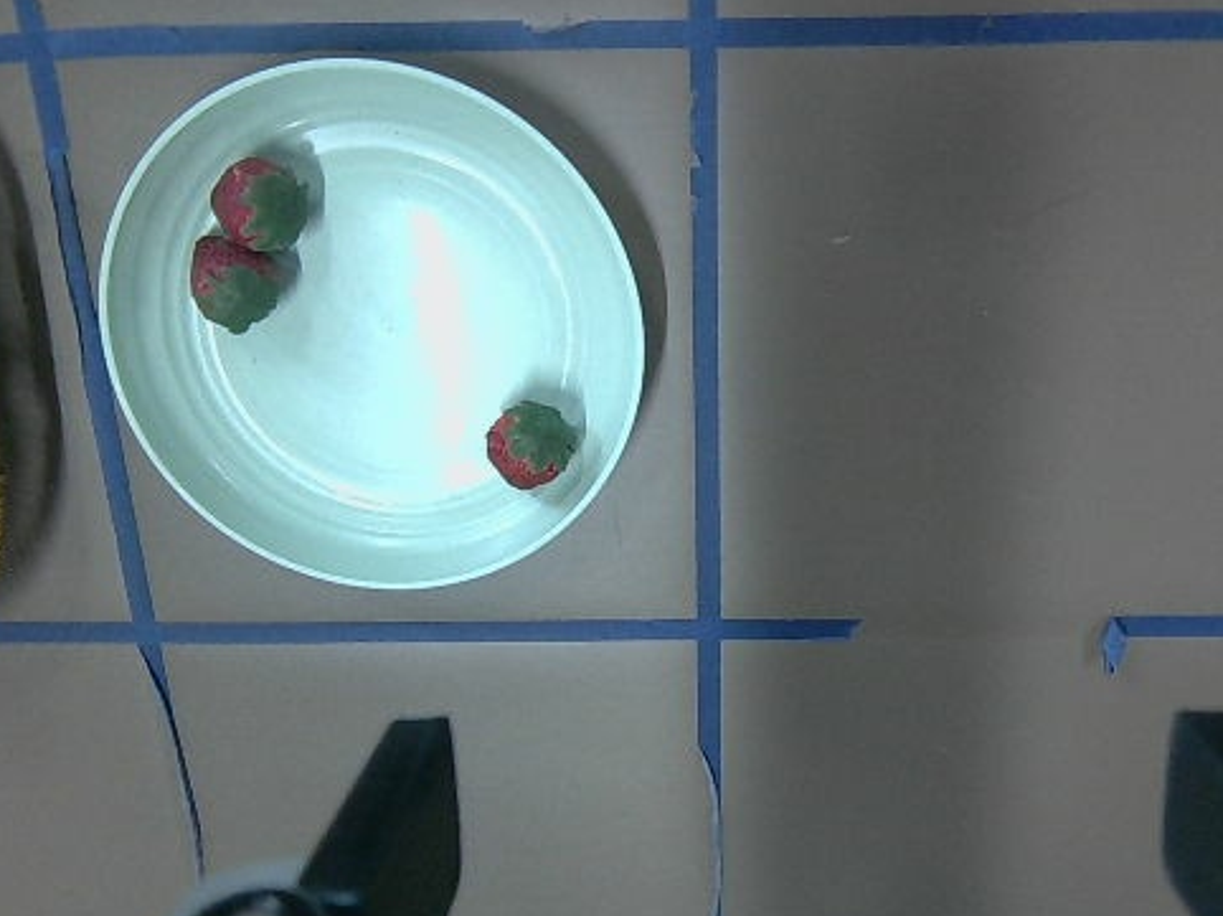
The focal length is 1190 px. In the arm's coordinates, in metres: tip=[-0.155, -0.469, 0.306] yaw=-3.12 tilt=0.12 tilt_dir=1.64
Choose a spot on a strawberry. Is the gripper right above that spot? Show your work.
Strawberry: pixel (531, 440)
Going straight down, the gripper lands at: (765, 300)
Error right in the picture ≈ -0.087 m
Error up in the picture ≈ -0.043 m
Picture right, in the arm's axes = (cos(yaw), sin(yaw)) = (cos(-3.12), sin(-3.12)) = (-1.000, -0.022)
Picture up, in the arm's axes = (-sin(yaw), cos(yaw)) = (0.022, -1.000)
Move = error right × picture right + error up × picture up = -0.087 × (-1.000, -0.022) + (-0.043) × (0.022, -1.000) = (0.086, 0.045) m
Goal = tip + move = (-0.155, -0.469) + (0.086, 0.045) = (-0.069, -0.424) m
Length of the move = √(0.086² + 0.045²) = 0.097 m
Lined up (within 0.02 m)? 0.097 ≥ 0.02, so no
